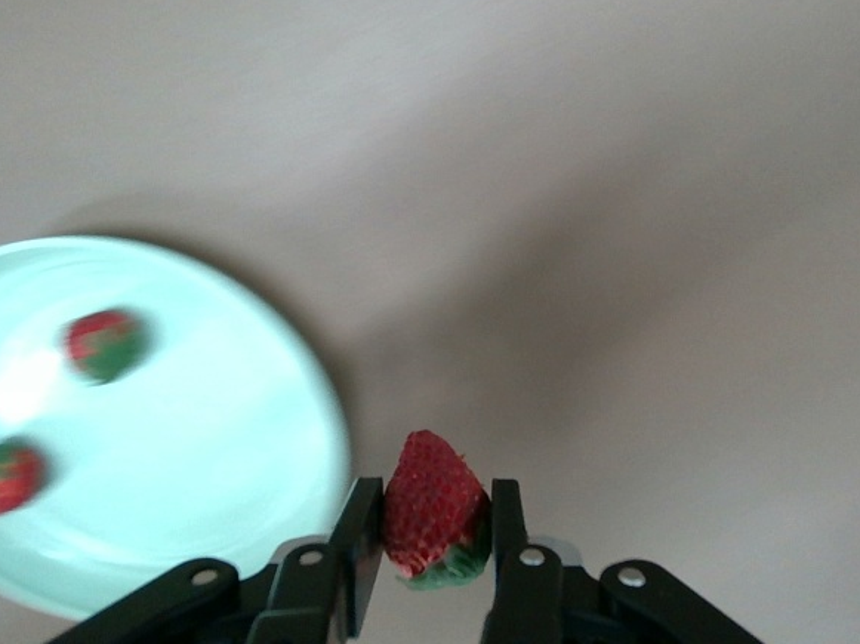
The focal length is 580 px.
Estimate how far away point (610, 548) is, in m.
0.306
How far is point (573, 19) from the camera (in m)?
0.228
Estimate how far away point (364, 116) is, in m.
0.237
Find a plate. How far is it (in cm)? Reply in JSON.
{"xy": [210, 452], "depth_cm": 27.6}
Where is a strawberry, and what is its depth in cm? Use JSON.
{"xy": [434, 533], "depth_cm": 13.9}
